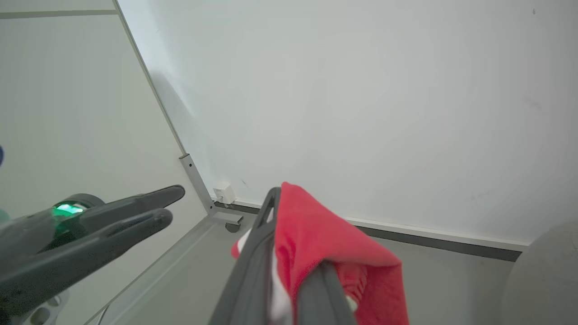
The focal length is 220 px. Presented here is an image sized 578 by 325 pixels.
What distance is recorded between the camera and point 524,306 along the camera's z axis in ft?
1.008

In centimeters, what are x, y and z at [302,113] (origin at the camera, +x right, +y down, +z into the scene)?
(4.4, -20.5, 66.5)

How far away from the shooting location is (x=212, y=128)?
0.917 m

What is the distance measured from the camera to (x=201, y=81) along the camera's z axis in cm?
81.0

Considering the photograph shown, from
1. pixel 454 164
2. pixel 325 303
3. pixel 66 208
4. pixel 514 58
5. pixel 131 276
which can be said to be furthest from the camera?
pixel 131 276

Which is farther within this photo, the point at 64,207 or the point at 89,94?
the point at 89,94

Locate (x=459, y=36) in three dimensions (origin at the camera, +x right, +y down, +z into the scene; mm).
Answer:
(330, -278, 402)

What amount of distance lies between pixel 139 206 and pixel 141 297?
863 mm

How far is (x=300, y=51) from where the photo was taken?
1.885 ft

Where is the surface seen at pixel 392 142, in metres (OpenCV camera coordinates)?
(0.273, -0.100, 0.575)

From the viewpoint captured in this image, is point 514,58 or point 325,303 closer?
point 325,303

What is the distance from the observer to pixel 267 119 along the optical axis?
74.4 centimetres

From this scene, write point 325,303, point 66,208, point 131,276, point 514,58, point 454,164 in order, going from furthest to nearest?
point 131,276 → point 454,164 → point 514,58 → point 66,208 → point 325,303

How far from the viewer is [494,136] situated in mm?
455

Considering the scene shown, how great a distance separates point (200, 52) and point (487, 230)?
102.1cm

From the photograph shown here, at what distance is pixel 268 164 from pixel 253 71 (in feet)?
1.068

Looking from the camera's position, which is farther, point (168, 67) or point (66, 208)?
point (168, 67)

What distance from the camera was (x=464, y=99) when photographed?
45.0cm

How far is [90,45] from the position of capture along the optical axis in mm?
618

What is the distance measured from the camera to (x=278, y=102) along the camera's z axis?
69.0 cm

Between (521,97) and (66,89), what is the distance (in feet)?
3.555

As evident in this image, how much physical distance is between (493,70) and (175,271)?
1.133 m

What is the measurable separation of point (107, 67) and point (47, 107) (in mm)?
210
